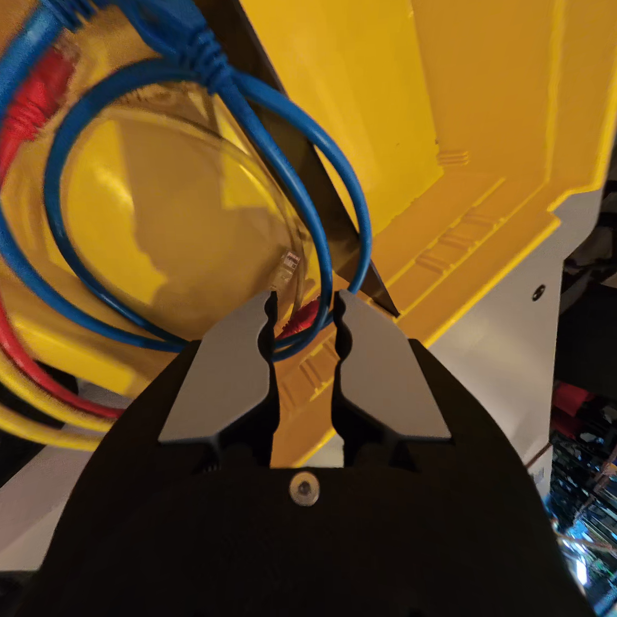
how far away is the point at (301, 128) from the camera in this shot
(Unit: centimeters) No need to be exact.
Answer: 9 cm
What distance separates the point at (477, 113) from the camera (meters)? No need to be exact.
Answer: 0.18 m
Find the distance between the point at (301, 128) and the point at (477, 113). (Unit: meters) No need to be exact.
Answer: 0.16 m
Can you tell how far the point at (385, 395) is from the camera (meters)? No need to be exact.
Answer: 0.07 m
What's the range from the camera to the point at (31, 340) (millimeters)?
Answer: 113 mm
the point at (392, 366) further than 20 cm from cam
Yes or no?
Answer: no
